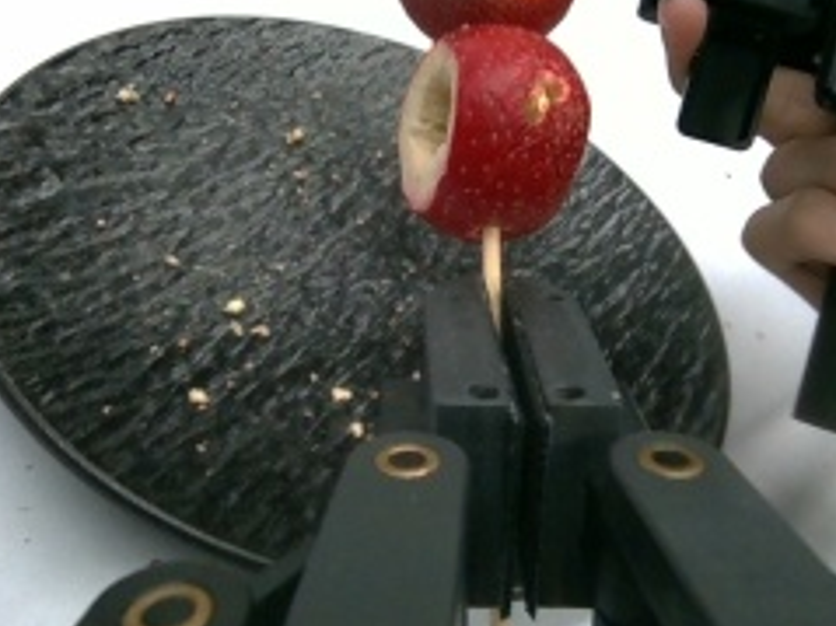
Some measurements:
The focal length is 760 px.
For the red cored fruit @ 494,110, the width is 2.4 centimeters.
